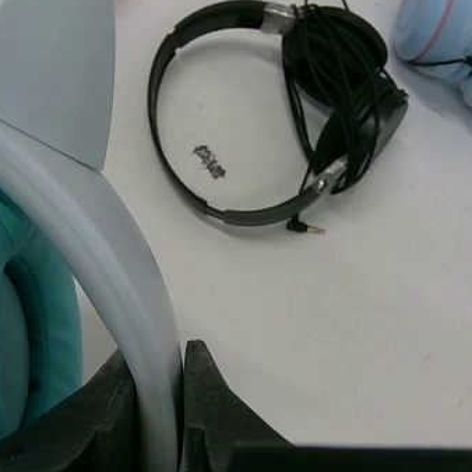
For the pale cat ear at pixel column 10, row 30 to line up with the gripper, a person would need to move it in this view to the right.
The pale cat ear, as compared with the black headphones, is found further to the left in the image.
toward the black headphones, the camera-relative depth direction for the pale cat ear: farther
